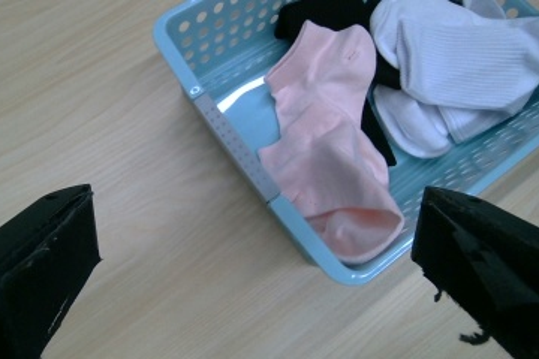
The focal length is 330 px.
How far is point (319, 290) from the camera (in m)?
0.254
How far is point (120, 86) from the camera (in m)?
0.297
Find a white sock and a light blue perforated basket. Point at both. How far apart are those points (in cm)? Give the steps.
White sock: pixel (412, 121), depth ≈ 27.0 cm
Light blue perforated basket: pixel (220, 48), depth ≈ 28.2 cm
Offset in the image plane ≈ 17.3 cm
Depth offset = 28.2 − 27.0 = 1.2 cm
Straight-line distance = √(offset in the image plane² + depth offset²) = √(17.3² + 1.2²) = 17.3 cm
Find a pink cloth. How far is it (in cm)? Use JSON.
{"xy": [324, 163], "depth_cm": 26.4}
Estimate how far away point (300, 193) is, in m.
0.264
